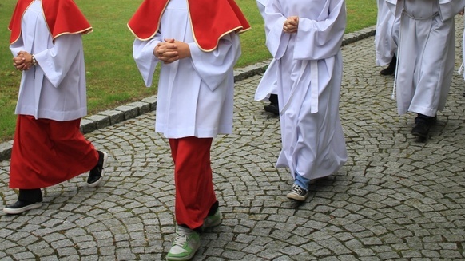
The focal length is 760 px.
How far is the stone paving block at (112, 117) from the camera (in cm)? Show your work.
Opposite edges: (99, 112), (124, 119)
Real span ~ 28.6 cm
Span in the image = sqrt((124 - 99)**2 + (119 - 112)**2) = 26 px
Distance = focal length * real span / span in the image = 760 * 28.6 / 26 = 836.0 cm
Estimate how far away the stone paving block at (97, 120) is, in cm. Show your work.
Opposite edges: (86, 118), (109, 118)
Real span ~ 24.2 cm
Span in the image = 109 - 86 = 23 px
Distance = focal length * real span / span in the image = 760 * 24.2 / 23 = 799.7 cm
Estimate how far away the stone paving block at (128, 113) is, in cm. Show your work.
Opposite edges: (115, 110), (137, 107)
Real span ~ 24.4 cm
Span in the image = sqrt((137 - 115)**2 + (110 - 107)**2) = 22 px
Distance = focal length * real span / span in the image = 760 * 24.4 / 22 = 842.9 cm
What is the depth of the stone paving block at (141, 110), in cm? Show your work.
Opposite edges: (127, 104), (150, 111)
Real span ~ 27.3 cm
Span in the image = sqrt((150 - 127)**2 + (111 - 104)**2) = 24 px
Distance = focal length * real span / span in the image = 760 * 27.3 / 24 = 864.5 cm
